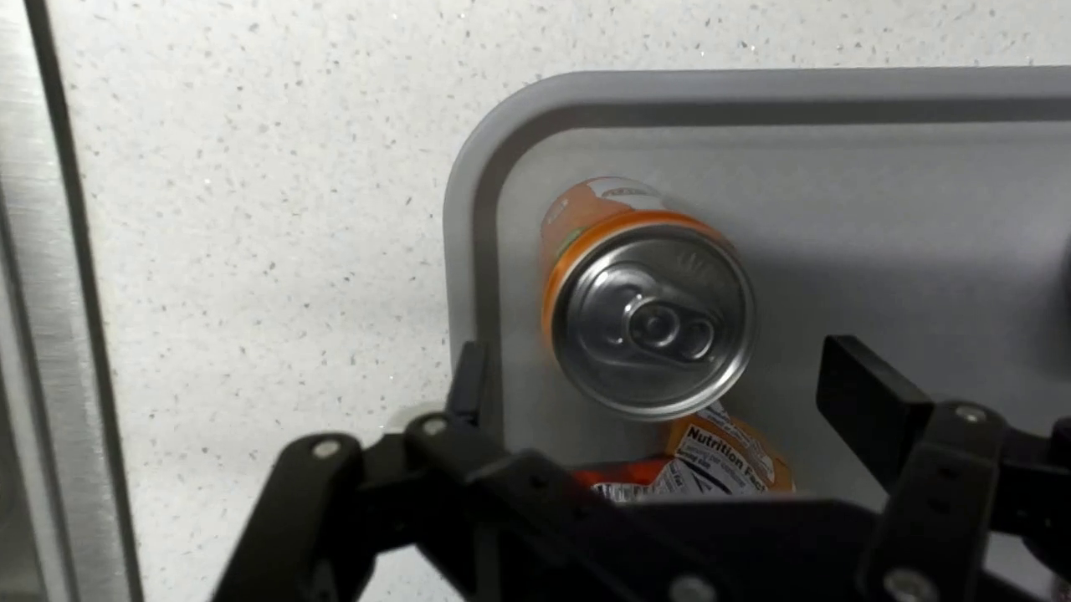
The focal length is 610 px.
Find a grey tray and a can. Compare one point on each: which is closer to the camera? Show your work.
Grey tray: at (879, 178), depth ≈ 25.1 cm
Can: at (648, 298), depth ≈ 15.3 cm
Compare the depths: 15.3 < 25.1
Answer: can
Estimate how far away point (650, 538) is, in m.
0.077
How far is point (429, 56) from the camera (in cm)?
23.7
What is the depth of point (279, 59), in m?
0.236
